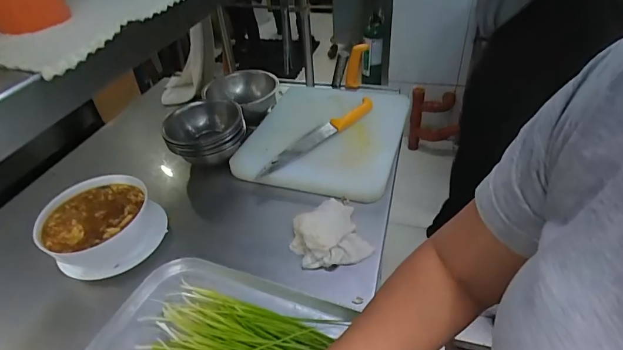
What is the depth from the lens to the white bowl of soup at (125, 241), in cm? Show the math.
Edges: (46, 253), (143, 181)
Physical size across the view ≈ 21.8 cm
Size in pixels = √((143 − 46)² + (253 − 181)²) = 121 px
Focal length ≈ 380 px
Depth = focal length × physical size / size in pixels = 380 × 21.8 / 121 = 68.5 cm
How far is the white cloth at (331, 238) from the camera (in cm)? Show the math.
Edges: (290, 243), (353, 211)
Physical size across the view ≈ 12.6 cm
Size in pixels = √((353 − 290)² + (243 − 211)²) = 71 px
Depth = focal length × physical size / size in pixels = 380 × 12.6 / 71 = 67.4 cm
